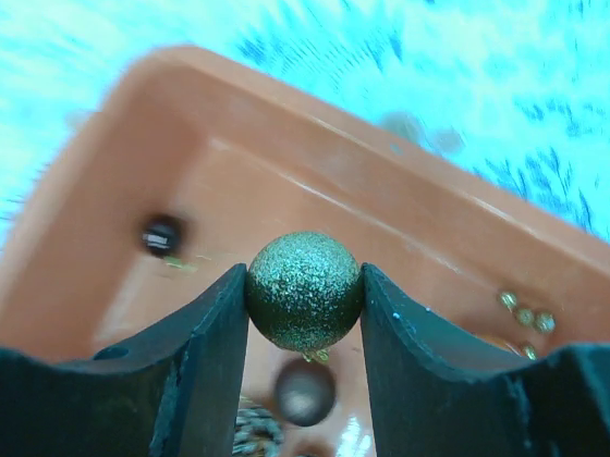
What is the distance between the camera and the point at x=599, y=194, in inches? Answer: It's roughly 13 inches from the lens.
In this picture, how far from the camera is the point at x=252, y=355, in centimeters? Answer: Depth: 9 centimeters.
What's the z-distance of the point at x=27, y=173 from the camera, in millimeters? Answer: Around 403 millimeters.
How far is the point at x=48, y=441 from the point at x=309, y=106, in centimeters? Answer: Around 24 centimeters, point to point.
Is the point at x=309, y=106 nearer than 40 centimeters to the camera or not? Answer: yes
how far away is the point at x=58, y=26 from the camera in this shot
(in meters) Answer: The depth is 0.42 meters.
